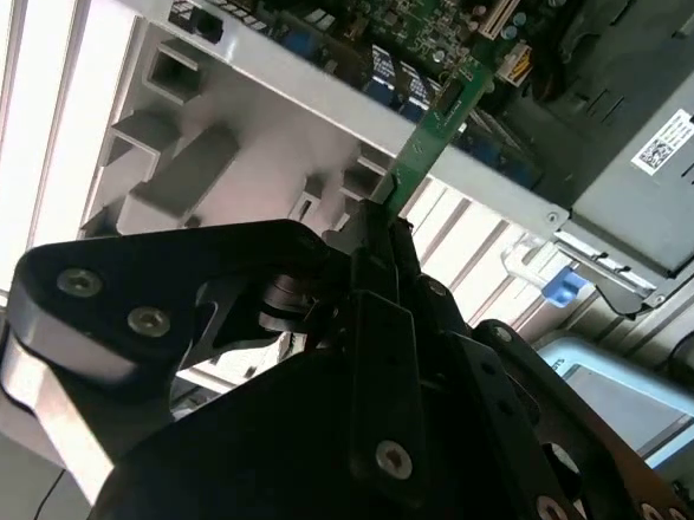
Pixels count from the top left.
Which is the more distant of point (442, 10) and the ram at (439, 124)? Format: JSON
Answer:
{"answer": "point (442, 10)"}
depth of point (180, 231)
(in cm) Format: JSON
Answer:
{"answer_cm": 9.8}
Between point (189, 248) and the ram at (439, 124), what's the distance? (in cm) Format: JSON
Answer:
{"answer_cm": 9.9}
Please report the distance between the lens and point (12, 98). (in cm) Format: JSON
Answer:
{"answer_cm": 35.7}
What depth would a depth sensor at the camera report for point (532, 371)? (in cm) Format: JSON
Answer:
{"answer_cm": 11.3}
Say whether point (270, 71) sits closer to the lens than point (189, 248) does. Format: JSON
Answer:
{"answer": false}
